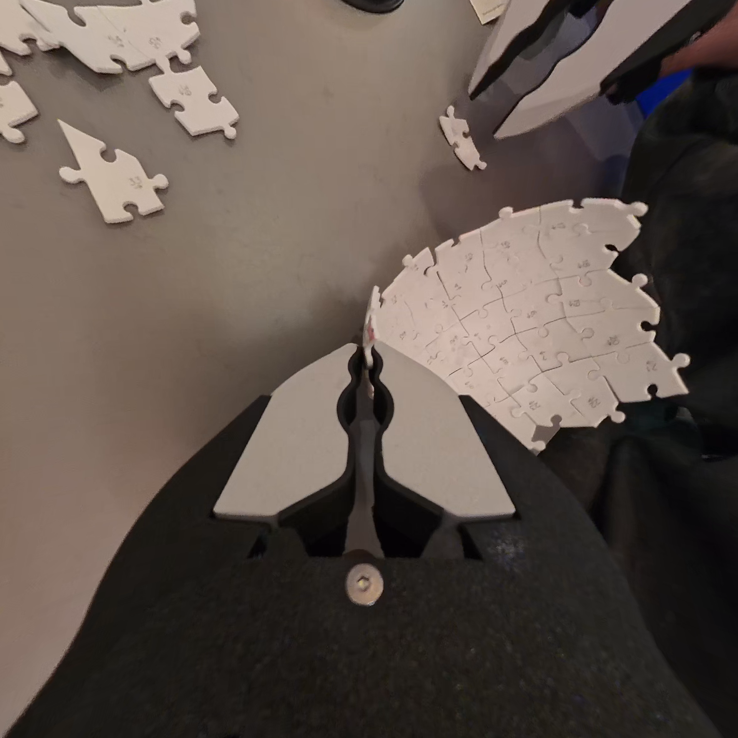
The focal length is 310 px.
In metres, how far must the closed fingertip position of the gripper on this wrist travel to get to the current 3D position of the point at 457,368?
0.07

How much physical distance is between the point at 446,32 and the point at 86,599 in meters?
0.39

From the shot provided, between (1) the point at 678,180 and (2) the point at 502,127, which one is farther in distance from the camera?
(1) the point at 678,180

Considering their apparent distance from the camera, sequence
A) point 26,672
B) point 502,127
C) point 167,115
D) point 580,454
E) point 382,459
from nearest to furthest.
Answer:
point 382,459, point 26,672, point 167,115, point 502,127, point 580,454

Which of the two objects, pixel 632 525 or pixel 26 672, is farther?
pixel 632 525

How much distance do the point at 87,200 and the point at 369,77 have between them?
177 millimetres

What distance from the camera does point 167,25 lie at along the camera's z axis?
14.4 centimetres

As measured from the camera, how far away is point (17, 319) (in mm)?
117

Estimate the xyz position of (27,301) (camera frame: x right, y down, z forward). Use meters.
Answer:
(-0.131, -0.026, 0.119)

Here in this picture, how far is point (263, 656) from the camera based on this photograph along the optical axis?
0.137ft

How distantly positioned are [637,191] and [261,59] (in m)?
0.31

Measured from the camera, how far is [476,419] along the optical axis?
0.283ft

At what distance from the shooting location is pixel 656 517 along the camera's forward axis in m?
0.26

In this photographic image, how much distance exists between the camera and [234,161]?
156 millimetres

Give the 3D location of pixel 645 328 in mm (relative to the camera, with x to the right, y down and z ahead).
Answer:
(266, -39, 298)

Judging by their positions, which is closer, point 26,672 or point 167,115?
point 26,672

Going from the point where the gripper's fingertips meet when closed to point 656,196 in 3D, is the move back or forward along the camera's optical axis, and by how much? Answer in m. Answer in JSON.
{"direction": "forward", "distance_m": 0.120}

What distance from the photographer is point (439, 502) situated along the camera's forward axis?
2.56 inches

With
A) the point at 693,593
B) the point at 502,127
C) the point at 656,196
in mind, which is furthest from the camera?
the point at 656,196

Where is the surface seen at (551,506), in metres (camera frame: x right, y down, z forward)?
(0.038, 0.029, 0.064)

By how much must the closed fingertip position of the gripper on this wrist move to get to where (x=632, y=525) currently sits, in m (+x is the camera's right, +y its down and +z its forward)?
(0.232, 0.147, 0.128)

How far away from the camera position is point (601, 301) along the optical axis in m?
0.15

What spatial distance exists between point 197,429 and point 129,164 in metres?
0.12

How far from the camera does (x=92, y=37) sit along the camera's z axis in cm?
13.1

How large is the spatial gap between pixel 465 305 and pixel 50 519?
0.20 meters

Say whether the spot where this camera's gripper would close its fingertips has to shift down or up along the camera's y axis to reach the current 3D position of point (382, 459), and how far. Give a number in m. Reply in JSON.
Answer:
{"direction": "down", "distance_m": 0.032}

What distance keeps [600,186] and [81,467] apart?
0.44 m
